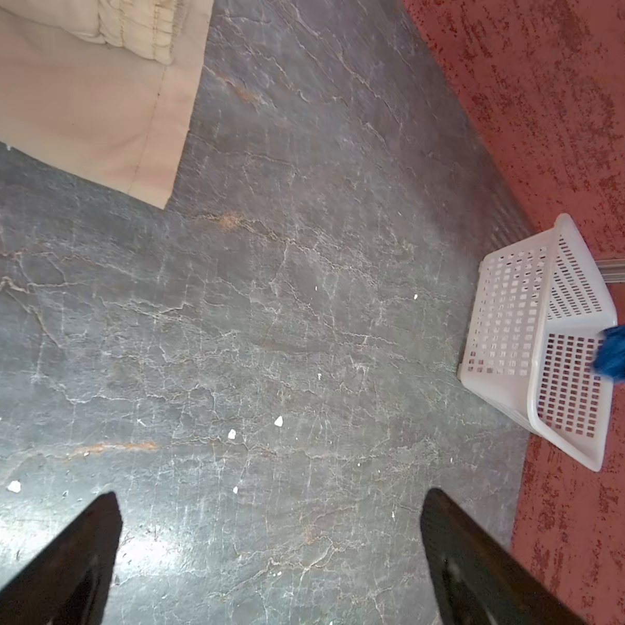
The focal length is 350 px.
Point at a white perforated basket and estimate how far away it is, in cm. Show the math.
Location: (542, 313)
Endpoints: (528, 429), (561, 214)
Span in the image = sqrt((561 - 528)^2 + (429 - 214)^2) = 218 px
True span ≈ 25.3 cm
Distance = focal length * true span / span in the image = 350 * 25.3 / 218 = 40.6 cm
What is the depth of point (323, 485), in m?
0.350
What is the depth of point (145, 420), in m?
0.245
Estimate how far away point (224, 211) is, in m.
0.281
